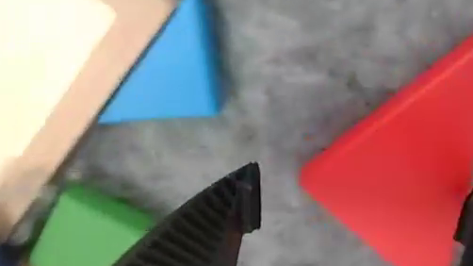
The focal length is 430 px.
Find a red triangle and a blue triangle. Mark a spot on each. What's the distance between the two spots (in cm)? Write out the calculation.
Red triangle: at (414, 158), depth: about 11.7 cm
Blue triangle: at (172, 68), depth: about 10.7 cm
Offset across the image: about 6.8 cm
Depth offset = 11.7 - 10.7 = 1.0 cm
Total distance = sqrt(offset across the image^2 + depth offset^2) = sqrt(6.8^2 + 1.0^2) = 6.9 cm
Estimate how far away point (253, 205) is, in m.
0.111
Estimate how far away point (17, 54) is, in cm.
11.1
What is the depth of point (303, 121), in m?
0.122
